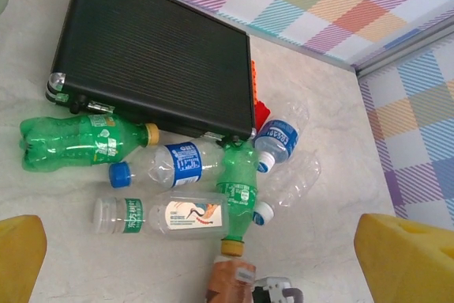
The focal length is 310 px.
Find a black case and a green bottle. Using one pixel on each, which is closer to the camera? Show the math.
Black case: at (140, 55), depth ≈ 41.5 cm
Green bottle: at (54, 144), depth ≈ 32.7 cm
Depths: 32.7 < 41.5
Closer: green bottle
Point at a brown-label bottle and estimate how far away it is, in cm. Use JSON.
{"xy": [231, 278], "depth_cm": 36.6}
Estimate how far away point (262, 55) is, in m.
0.66
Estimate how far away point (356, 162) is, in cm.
70.5
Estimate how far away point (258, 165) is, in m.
0.49
